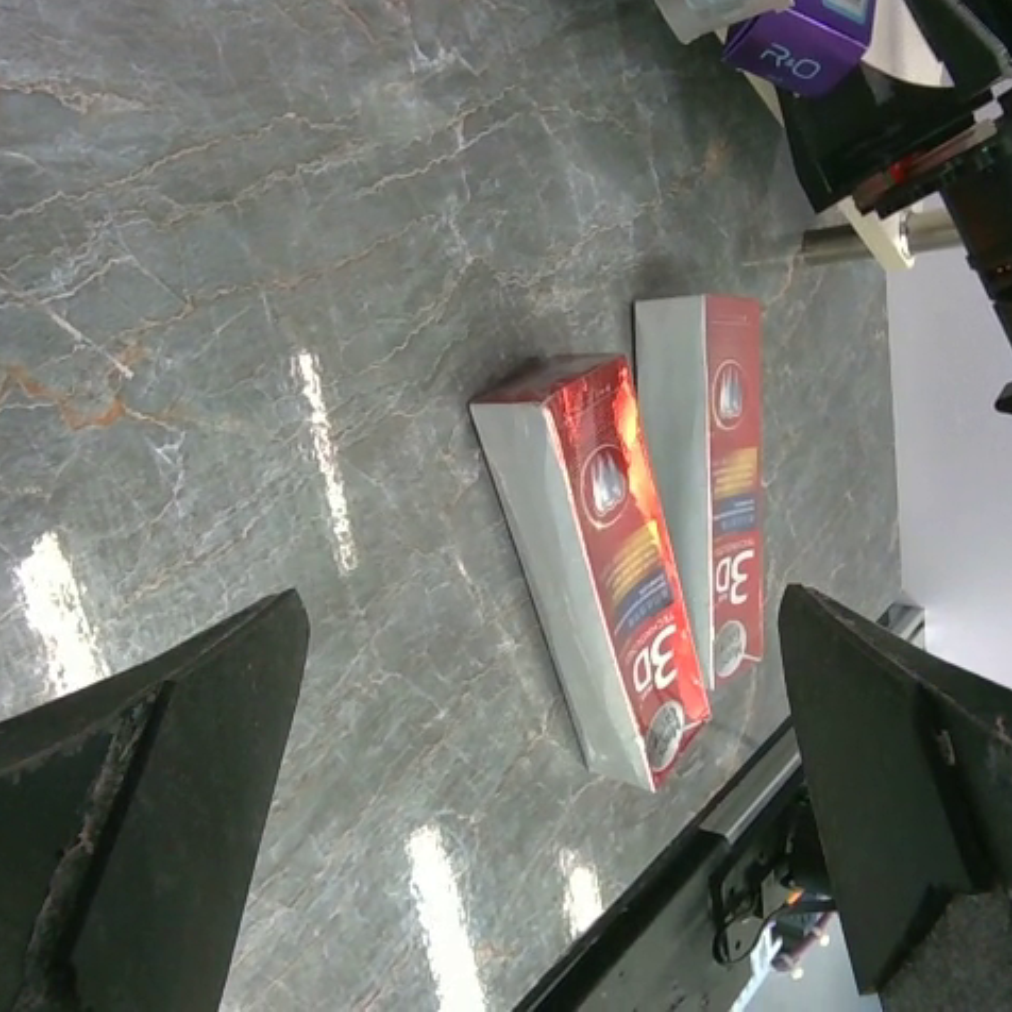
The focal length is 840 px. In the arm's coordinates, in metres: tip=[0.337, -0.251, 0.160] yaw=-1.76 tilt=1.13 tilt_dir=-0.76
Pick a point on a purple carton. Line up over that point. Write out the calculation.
Purple carton: pixel (804, 45)
Where the gripper would land: (172, 565)
Error right in the picture ≈ 0.195 m
Error up in the picture ≈ 0.193 m
Picture right, in the arm's axes = (cos(yaw), sin(yaw)) = (cos(-1.76), sin(-1.76)) = (-0.188, -0.982)
Picture up, in the arm's axes = (-sin(yaw), cos(yaw)) = (0.982, -0.188)
Move = error right × picture right + error up × picture up = 0.195 × (-0.188, -0.982) + 0.193 × (0.982, -0.188) = (0.153, -0.228) m
New position = tip + move = (0.337, -0.251) + (0.153, -0.228) = (0.490, -0.479) m
Distance to move = √(0.153² + (-0.228)²) = 0.275 m
Lined up before moving (within 0.02 m)? 0.275 ≥ 0.02, so no
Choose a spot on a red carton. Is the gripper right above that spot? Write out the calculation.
Red carton: pixel (560, 432)
Where the gripper would land: (172, 565)
Error right in the picture ≈ 0.129 m
Error up in the picture ≈ 0.044 m
Picture right, in the arm's axes = (cos(yaw), sin(yaw)) = (cos(-1.76), sin(-1.76)) = (-0.188, -0.982)
Picture up, in the arm's axes = (-sin(yaw), cos(yaw)) = (0.982, -0.188)
Move = error right × picture right + error up × picture up = 0.129 × (-0.188, -0.982) + 0.044 × (0.982, -0.188) = (0.019, -0.135) m
New position = tip + move = (0.337, -0.251) + (0.019, -0.135) = (0.356, -0.386) m
Distance to move = √(0.019² + (-0.135)²) = 0.136 m
Lined up (within 0.02 m)? 0.136 ≥ 0.02, so no
